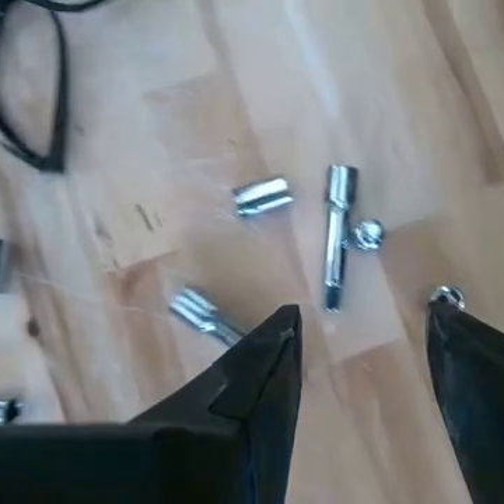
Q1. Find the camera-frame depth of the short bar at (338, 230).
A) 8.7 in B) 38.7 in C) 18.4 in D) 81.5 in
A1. A

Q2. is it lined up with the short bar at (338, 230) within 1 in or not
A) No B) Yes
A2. B

